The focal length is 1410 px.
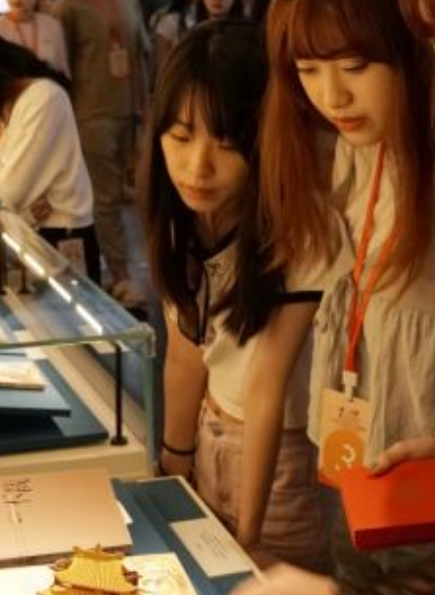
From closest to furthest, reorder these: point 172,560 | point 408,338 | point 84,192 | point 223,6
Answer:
1. point 172,560
2. point 408,338
3. point 84,192
4. point 223,6

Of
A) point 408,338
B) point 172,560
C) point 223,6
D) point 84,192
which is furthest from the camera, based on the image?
point 223,6

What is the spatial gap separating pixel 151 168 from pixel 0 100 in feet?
7.35

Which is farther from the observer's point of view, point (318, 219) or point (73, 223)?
point (73, 223)

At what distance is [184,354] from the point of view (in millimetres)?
2376

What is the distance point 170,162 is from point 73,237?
9.20ft

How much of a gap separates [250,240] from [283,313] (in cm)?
14

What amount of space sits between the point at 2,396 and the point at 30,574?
1.85ft

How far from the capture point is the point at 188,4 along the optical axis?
9614 mm

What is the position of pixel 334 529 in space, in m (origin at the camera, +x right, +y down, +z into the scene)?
(0.17, 0.35, 2.09)

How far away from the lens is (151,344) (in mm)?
1894

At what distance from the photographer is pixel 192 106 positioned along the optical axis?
2039 mm

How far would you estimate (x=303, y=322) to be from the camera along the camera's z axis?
215 centimetres

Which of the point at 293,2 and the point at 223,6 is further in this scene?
the point at 223,6

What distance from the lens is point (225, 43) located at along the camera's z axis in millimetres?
2043

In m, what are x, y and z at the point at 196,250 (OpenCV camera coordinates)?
(-0.03, -0.07, 2.21)

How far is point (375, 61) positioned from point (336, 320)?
0.41 m

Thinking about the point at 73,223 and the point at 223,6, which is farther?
the point at 223,6

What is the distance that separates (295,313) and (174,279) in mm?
205

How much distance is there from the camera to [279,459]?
7.54 ft

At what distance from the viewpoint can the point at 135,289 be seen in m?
6.99

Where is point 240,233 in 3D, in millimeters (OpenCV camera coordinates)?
(35, -94, 2082)

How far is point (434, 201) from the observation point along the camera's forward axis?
1895 mm
